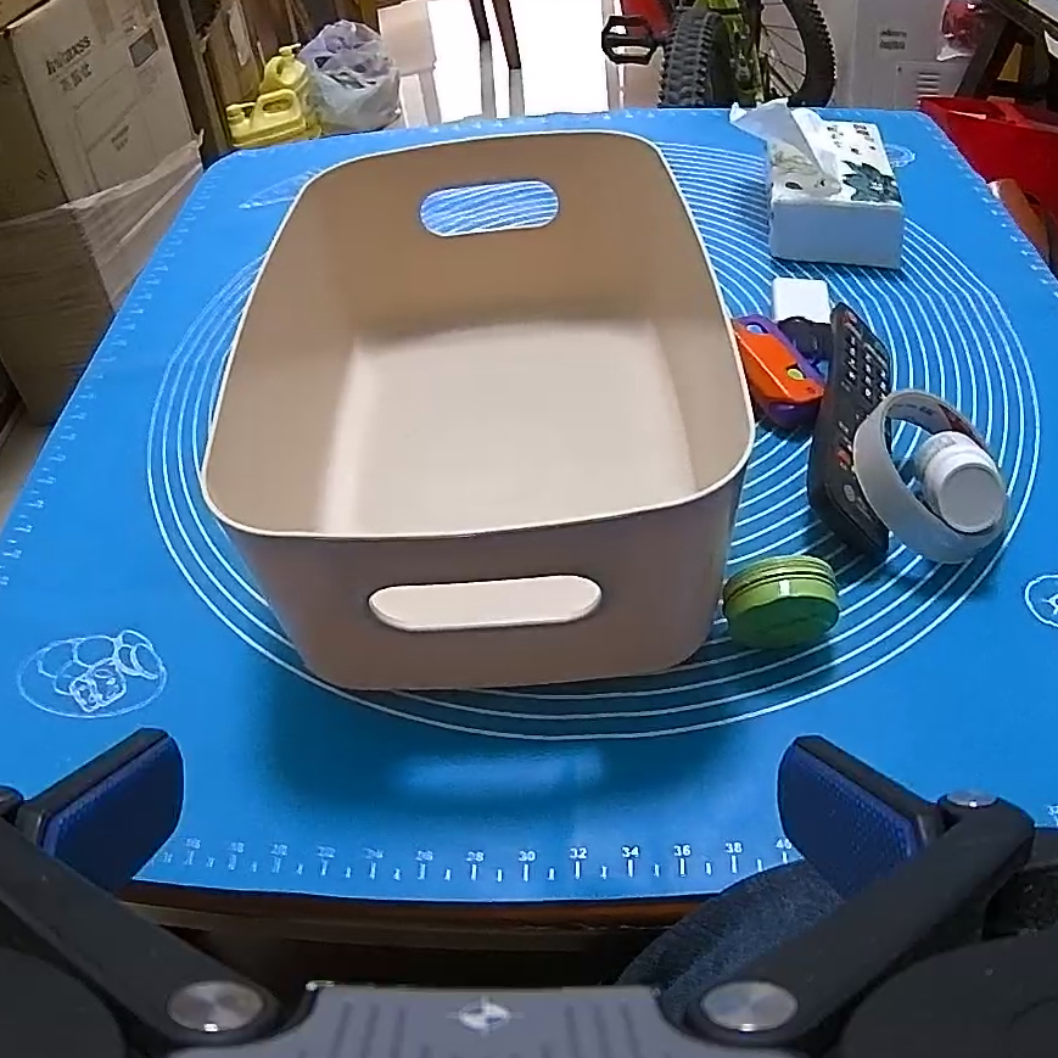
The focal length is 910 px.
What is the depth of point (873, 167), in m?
0.536
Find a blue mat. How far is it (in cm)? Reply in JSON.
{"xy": [583, 774], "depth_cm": 34.3}
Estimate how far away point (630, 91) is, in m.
1.918
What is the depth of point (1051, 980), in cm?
5.4
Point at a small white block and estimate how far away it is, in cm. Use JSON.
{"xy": [800, 297], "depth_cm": 49.8}
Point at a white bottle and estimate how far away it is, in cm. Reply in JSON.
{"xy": [958, 475], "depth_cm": 35.4}
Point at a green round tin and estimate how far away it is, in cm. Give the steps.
Position in the image: (781, 600)
Endpoints: (722, 607), (838, 597)
Apparent size = √((838 - 722)² + (607 - 597)²) = 116 px
True size ≈ 4.6 cm
Distance from the camera = focal length × true size / apparent size = 910 × 4.6 / 116 = 36.1 cm
